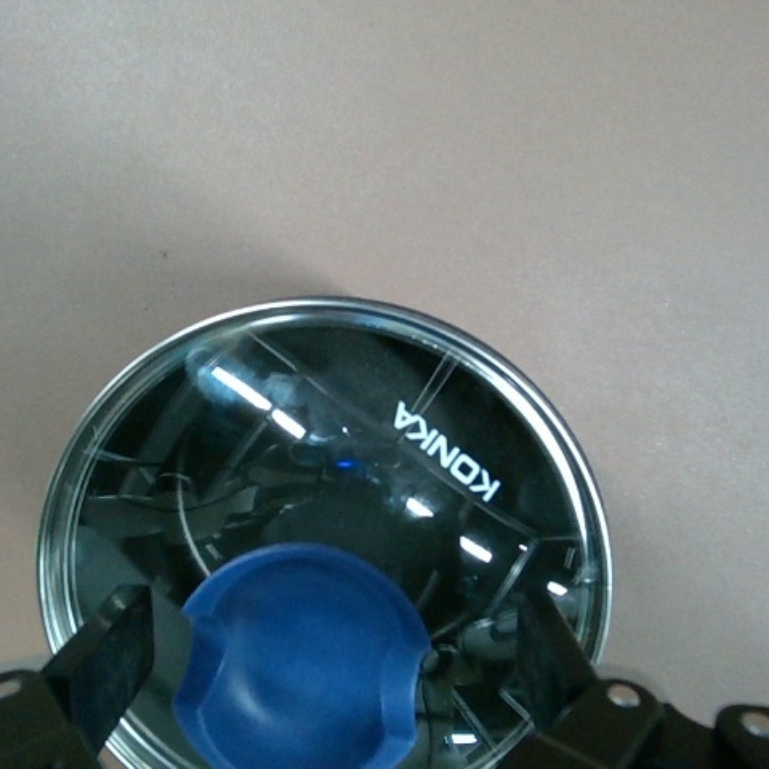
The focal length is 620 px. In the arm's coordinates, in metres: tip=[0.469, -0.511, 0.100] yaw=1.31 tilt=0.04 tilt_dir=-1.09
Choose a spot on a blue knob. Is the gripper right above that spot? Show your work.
Blue knob: at (292, 616)
Going straight down, the gripper lands at: (336, 626)
Gap right in the picture ~ -0.008 m
Gap up in the picture ~ 0.013 m
Picture right, in the arm's axes = (cos(yaw), sin(yaw)) = (cos(1.31), sin(1.31)) = (0.258, 0.966)
Picture up, in the arm's axes = (-sin(yaw), cos(yaw)) = (-0.966, 0.258)
Move = gap right * picture right + gap up * picture up = -0.008 * (0.258, 0.966) + 0.013 * (-0.966, 0.258) = (-0.015, -0.004) m
Target = tip + move = (0.469, -0.511) + (-0.015, -0.004) = (0.454, -0.515) m
Distance to move = sqrt((-0.015)**2 + (-0.004)**2) = 0.016 m
Lined up (within 0.02 m)? 0.016 < 0.02, so yes
